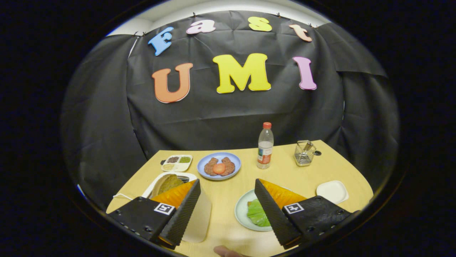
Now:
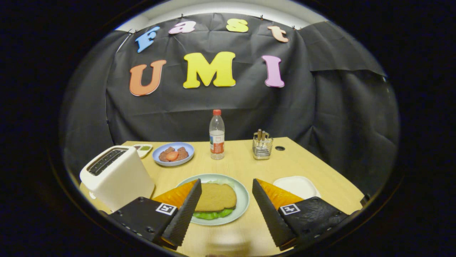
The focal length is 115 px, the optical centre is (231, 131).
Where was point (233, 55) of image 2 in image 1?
[265, 56]
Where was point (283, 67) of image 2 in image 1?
[313, 69]
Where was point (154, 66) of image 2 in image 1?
[179, 70]
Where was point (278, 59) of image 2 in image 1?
[308, 60]
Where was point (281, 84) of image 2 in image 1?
[314, 86]
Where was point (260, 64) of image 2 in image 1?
[292, 65]
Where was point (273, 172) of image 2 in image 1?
[314, 178]
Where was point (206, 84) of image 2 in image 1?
[241, 88]
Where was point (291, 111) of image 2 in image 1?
[323, 113]
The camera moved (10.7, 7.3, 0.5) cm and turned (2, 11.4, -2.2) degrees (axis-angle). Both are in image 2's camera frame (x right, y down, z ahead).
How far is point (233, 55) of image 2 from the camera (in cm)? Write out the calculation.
Same point in image 1: (265, 56)
Lens distortion: too large to triangulate
Depth by eye: about 65.0 cm
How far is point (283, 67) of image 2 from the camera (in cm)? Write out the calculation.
Same point in image 1: (313, 69)
Lens distortion: too large to triangulate
Depth by eye: about 71.0 cm
